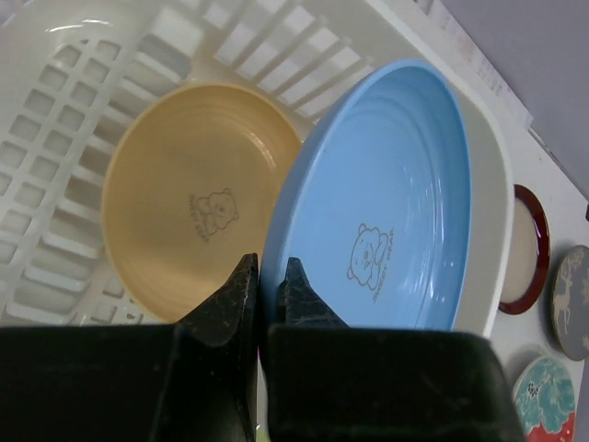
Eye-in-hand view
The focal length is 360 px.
Q: Which is the far one, the point at (252, 357) or the point at (431, 160)? Answer in a sentence.
A: It would be the point at (431, 160).
Q: Give a pixel on an orange plate, and its distance along the optical axis in inches. Not visible? Then just say "missing".
A: (184, 212), 11.4 inches
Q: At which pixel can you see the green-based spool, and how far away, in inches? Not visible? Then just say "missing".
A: missing
